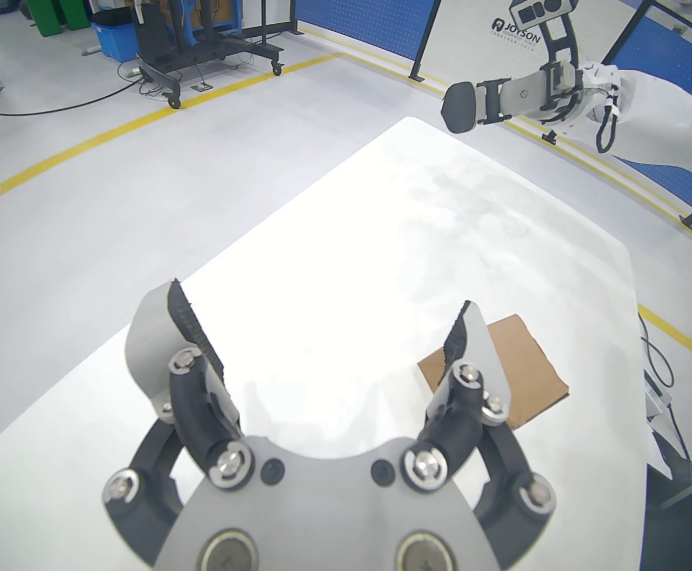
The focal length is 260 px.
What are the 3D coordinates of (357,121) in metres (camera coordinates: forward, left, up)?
(1.841, -0.195, 1.216)

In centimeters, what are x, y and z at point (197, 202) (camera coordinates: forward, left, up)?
(118.5, 61.8, 40.6)

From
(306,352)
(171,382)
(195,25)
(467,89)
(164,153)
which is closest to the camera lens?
(171,382)

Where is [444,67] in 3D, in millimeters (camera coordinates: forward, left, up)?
(2341, -1087, 2117)

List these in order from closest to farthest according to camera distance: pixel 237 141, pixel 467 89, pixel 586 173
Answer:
pixel 467 89, pixel 237 141, pixel 586 173

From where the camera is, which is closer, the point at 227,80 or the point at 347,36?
the point at 227,80

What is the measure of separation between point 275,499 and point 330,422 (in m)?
0.202

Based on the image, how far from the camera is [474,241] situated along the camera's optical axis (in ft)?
1.385

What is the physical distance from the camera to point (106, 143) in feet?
4.322

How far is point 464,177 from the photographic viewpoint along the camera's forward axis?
52.2 centimetres

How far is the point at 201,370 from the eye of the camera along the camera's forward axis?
0.255 ft

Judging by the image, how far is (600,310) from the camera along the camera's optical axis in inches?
15.81

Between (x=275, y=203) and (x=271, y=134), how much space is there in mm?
635

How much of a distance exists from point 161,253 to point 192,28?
2111 mm

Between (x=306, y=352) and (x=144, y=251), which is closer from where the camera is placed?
(x=306, y=352)

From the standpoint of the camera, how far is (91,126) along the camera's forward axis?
1.380 meters

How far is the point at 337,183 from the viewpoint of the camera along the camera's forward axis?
43.1cm

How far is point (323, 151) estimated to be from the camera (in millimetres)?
1563

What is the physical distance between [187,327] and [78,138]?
199.2 cm

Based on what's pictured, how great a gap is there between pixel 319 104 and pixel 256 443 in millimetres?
2333

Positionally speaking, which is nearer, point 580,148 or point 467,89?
point 467,89

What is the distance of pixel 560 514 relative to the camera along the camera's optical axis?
0.229 meters

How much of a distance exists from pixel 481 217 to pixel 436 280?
0.200 metres
